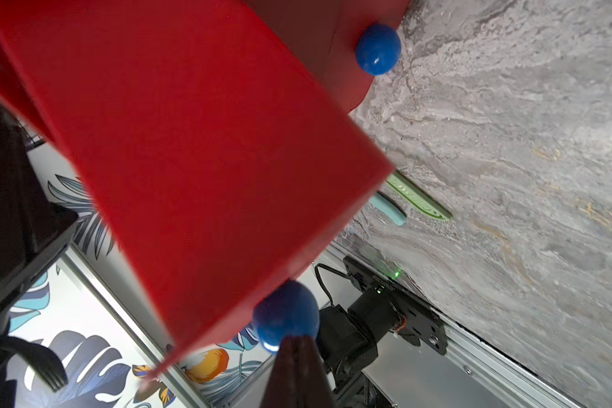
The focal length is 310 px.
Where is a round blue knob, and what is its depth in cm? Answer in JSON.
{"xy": [379, 47], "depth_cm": 20.4}
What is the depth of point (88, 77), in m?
0.075
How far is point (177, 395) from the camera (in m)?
0.626
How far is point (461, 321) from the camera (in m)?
0.369
